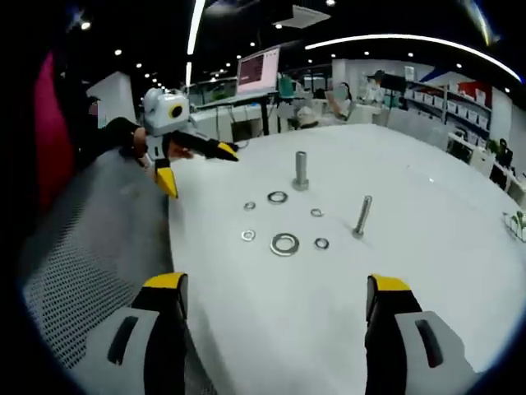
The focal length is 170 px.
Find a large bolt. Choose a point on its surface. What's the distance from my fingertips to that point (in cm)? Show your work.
Where the fingertips would meet: pixel (274, 280), depth ≈ 12.5 cm
Large bolt: pixel (300, 184), depth ≈ 30.8 cm
Ahead = object depth − fingertip depth = 30.8 − 12.5 = 18.3 cm
Right of the fingertips ≈ 5.2 cm
Down from the fingertips ≈ -9.1 cm
Distance = √(ahead² + right² + down²) = √(18.3² + 5.2² + (-9.1)²) = 21.1 cm
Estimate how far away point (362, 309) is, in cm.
13.3
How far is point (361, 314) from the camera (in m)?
0.128
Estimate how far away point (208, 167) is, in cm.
42.9
